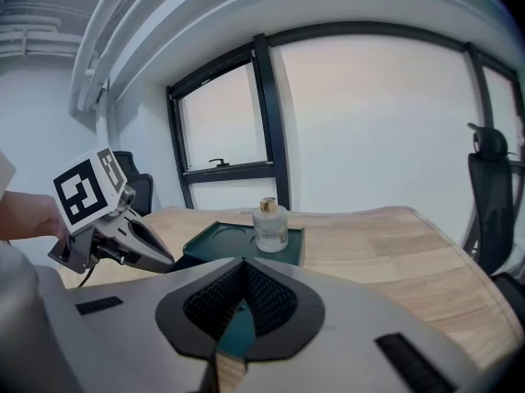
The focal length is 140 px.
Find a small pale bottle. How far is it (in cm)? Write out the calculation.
Pixel: (270, 220)
Opposite edges: (270, 197), (270, 252)
Size in the image = 252 - 197 = 55 px
Physical size ≈ 10.0 cm
Distance = focal length * physical size / size in the image = 140 * 10.0 / 55 = 25.5 cm
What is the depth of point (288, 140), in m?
0.804
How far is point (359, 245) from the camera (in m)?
0.281
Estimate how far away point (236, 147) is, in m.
0.953
